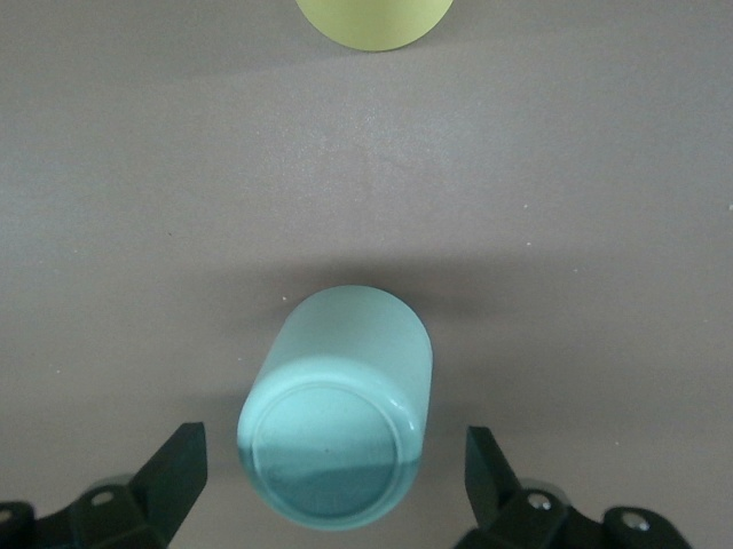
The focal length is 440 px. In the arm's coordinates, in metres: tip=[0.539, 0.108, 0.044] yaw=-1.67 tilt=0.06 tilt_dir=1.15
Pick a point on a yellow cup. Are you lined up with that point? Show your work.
Yellow cup: at (370, 25)
Spot straight below the gripper: (340, 437)
Error right in the picture ≈ 0.012 m
Error up in the picture ≈ 0.157 m
Picture right, in the arm's axes = (cos(yaw), sin(yaw)) = (cos(-1.67), sin(-1.67)) = (-0.099, -0.995)
Picture up, in the arm's axes = (-sin(yaw), cos(yaw)) = (0.995, -0.099)
Move = error right × picture right + error up × picture up = 0.012 × (-0.099, -0.995) + 0.157 × (0.995, -0.099) = (0.155, -0.027) m
Target = tip + move = (0.539, 0.108) + (0.155, -0.027) = (0.694, 0.081) m
Distance to move = √(0.155² + (-0.027)²) = 0.157 m
Lined up (within 0.02 m)? 0.157 ≥ 0.02, so no
